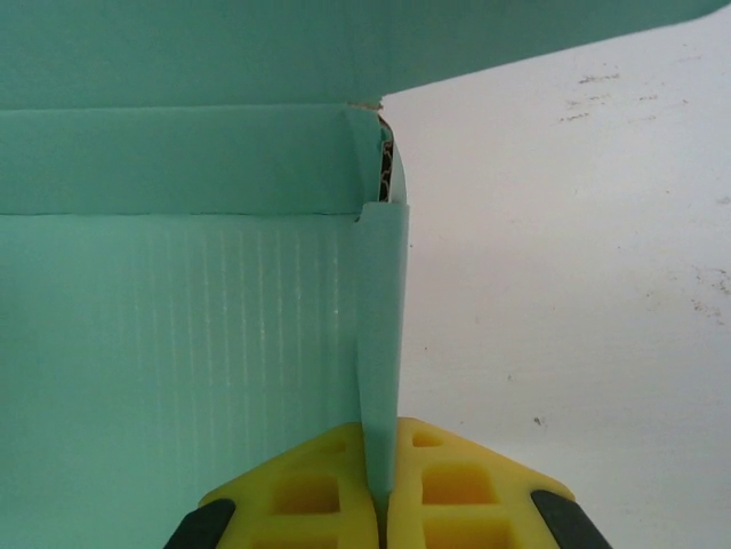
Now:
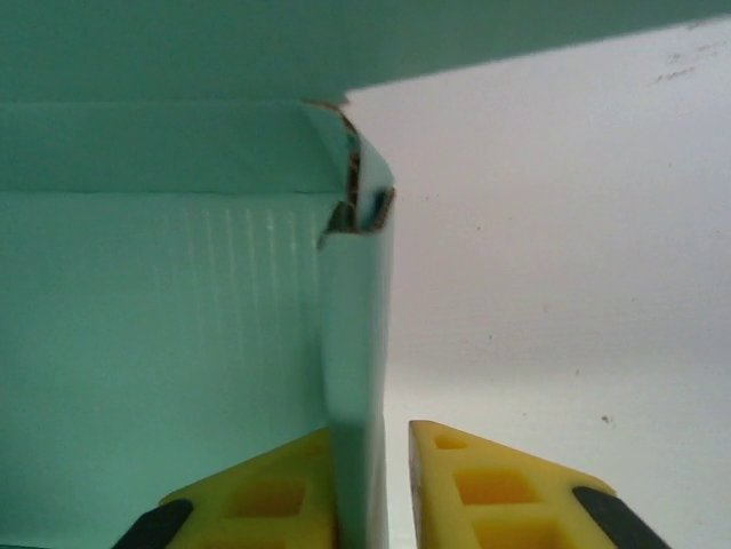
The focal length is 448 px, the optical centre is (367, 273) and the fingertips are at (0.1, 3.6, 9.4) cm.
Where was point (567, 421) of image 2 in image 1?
[502, 426]
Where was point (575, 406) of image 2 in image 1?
[508, 411]
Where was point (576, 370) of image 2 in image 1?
[508, 375]
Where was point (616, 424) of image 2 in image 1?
[547, 425]
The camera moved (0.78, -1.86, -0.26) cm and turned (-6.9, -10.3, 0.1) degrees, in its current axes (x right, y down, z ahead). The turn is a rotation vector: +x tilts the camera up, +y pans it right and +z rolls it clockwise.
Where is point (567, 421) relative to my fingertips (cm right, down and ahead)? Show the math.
In image 1: (502, 426)
Lens distortion: small
Without the rotation = (502, 426) rotated by (6.9, 10.3, -0.1) degrees = (590, 376)
Shift in y = 376 - 421 = -45 px
Pixels from centre = 376 - 273 = 103 px
Depth = (focal length * move down - pixels from centre * move ahead) / shift = (448 * (-1.86) - 103 * (-0.26)) / (-45) = (-833.28 - (-26.78)) / (-45) = -806.5 / (-45) = 17.9 cm
Right of the camera = (x - centre x) * depth / focal length = (567 - 367) * 17.9 / 448 = 8.0 cm
Down from the camera = (y - centre y) * depth / focal length = (421 - 273) * 17.9 / 448 = 5.9 cm
Offset = (right, down, depth) - fingertips = (8.0, 5.9, 17.9) - (0.1, 3.6, 9.4) = (7.9, 2.3, 8.5) cm
Between the fingers? no
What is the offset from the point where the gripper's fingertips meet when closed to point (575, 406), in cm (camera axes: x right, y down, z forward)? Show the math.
In image 1: (508, 411)
Lens distortion: small
Without the rotation = (508, 411) rotated by (6.9, 10.3, -0.1) degrees = (597, 361)
Shift in y = 361 - 406 = -45 px
Pixels from centre = 361 - 273 = 88 px
Depth = (focal length * move down - pixels from centre * move ahead) / shift = (448 * (-1.86) - 88 * (-0.26)) / (-45) = (-833.28 - (-22.88)) / (-45) = -810.4 / (-45) = 18.0 cm
Right of the camera = (x - centre x) * depth / focal length = (575 - 367) * 18.0 / 448 = 8.4 cm
Down from the camera = (y - centre y) * depth / focal length = (406 - 273) * 18.0 / 448 = 5.3 cm
Offset = (right, down, depth) - fingertips = (8.4, 5.3, 18.0) - (0.1, 3.6, 9.4) = (8.3, 1.7, 8.6) cm
Between the fingers? no
